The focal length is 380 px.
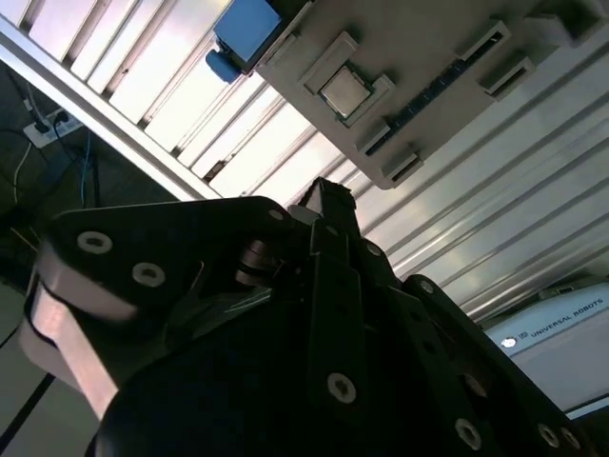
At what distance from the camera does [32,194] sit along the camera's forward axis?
132.4 cm

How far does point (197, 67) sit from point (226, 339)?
0.32 metres

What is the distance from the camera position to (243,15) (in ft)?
0.56

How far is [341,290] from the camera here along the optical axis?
9.4 centimetres

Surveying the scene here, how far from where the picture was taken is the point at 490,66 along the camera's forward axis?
1.021ft

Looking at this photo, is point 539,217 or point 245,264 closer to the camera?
point 245,264

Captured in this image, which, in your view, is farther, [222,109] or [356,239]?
[222,109]

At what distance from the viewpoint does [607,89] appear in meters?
0.33

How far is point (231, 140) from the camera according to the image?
36.7cm

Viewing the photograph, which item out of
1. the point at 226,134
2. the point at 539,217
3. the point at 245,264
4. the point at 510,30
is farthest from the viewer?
the point at 539,217

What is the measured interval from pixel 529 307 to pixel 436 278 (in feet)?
0.34

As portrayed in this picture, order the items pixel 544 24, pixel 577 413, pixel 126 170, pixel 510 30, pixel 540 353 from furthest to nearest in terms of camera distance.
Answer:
pixel 126 170
pixel 577 413
pixel 540 353
pixel 510 30
pixel 544 24

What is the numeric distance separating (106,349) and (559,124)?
403mm

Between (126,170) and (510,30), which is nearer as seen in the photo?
(510,30)

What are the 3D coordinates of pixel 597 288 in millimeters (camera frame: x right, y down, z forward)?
(315, 68, 399)

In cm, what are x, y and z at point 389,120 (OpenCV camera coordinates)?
(7.8, -9.5, 33.9)

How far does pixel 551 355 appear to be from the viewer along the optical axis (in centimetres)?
44.6

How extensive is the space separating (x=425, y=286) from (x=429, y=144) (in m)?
0.26

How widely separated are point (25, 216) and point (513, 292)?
157.5cm

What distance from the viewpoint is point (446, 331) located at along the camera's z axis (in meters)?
0.11

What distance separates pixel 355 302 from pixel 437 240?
348 millimetres

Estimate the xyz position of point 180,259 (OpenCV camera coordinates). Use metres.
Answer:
(-0.027, 0.007, 0.084)

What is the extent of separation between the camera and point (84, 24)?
0.32 m
